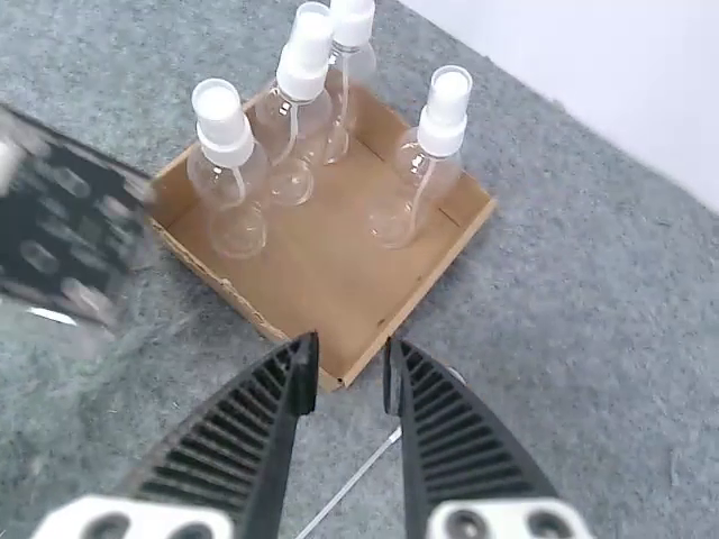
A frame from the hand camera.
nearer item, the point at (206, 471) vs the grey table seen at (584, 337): The point at (206, 471)
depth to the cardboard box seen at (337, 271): 14.2 inches
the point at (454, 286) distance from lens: 15.3 inches
